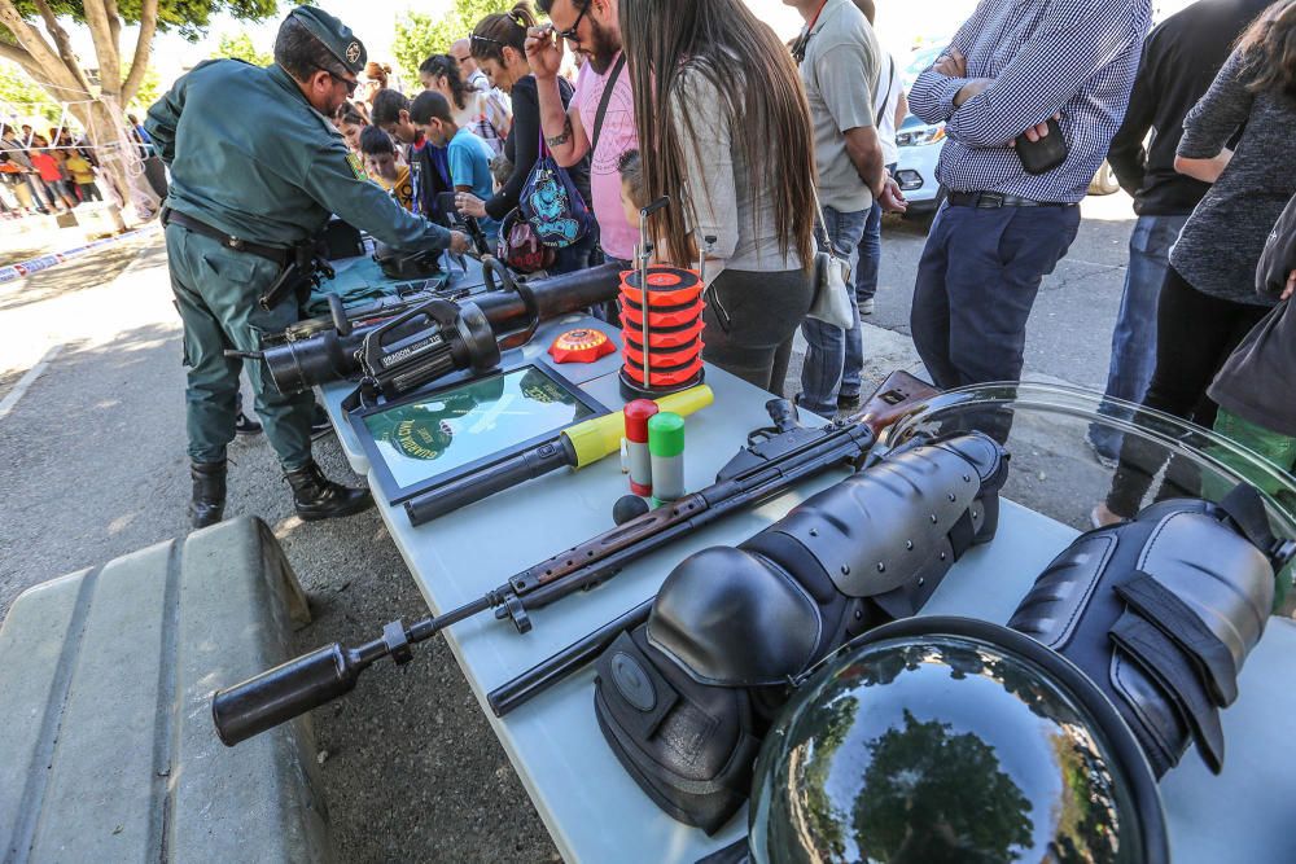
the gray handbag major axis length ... 0.28 m
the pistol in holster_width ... 0.10 m
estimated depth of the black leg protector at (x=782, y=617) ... 0.72 m
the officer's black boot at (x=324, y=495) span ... 0.25 m
